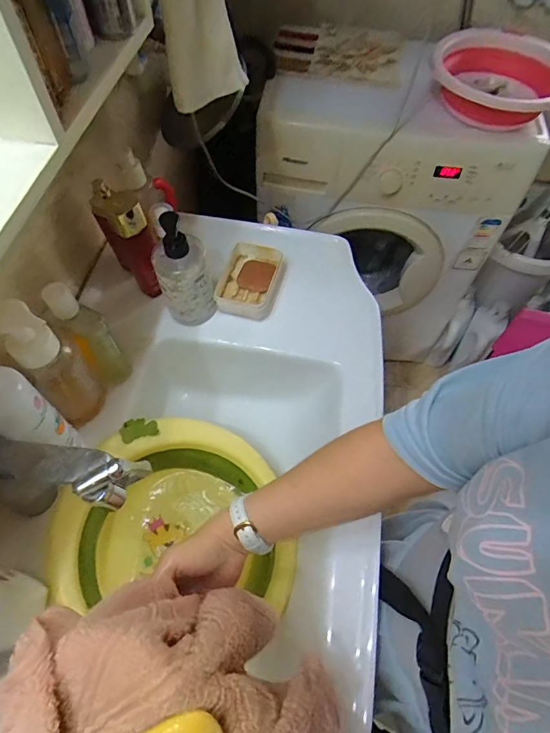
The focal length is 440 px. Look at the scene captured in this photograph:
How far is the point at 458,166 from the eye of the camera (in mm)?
950

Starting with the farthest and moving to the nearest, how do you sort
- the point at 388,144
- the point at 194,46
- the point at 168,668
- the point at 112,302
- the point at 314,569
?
1. the point at 388,144
2. the point at 112,302
3. the point at 194,46
4. the point at 314,569
5. the point at 168,668

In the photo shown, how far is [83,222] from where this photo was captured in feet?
2.051

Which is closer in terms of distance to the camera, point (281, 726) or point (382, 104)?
point (281, 726)

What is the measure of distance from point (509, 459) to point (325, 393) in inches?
15.89

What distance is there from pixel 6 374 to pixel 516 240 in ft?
5.680

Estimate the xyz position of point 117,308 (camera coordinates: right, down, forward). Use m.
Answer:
(-0.245, -0.091, 0.677)

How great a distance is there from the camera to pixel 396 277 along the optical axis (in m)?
1.380

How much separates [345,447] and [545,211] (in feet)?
5.310

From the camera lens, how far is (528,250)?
5.054 feet

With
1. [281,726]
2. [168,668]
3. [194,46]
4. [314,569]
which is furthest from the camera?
[194,46]

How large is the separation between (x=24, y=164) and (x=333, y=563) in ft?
1.615

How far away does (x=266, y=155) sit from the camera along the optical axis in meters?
0.958

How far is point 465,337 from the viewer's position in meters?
1.538

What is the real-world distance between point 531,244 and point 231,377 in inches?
54.25

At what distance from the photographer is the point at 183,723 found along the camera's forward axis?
0.227m

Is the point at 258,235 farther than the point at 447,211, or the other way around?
the point at 447,211

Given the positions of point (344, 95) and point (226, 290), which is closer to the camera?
point (226, 290)

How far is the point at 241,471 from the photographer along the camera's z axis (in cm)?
60.6

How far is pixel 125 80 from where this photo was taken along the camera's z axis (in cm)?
65.3

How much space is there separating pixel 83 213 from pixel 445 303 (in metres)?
1.183

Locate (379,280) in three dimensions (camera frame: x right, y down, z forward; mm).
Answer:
(336, -278, 1405)

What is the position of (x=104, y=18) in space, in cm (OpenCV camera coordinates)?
(-17.0, -34.7, 43.5)
